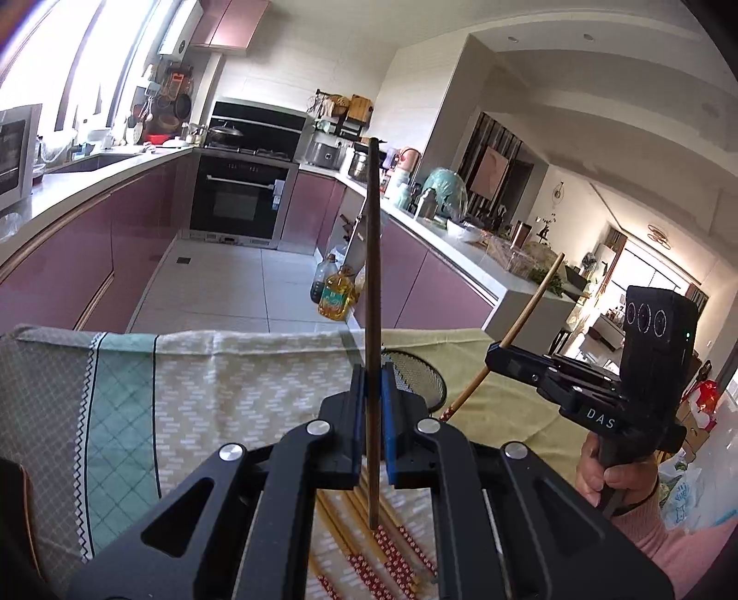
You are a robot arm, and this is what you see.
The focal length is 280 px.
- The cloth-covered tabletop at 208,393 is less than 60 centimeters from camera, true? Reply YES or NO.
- YES.
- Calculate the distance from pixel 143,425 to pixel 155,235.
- 163 centimeters.
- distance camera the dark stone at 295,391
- No dark stone in view, so I can't say.
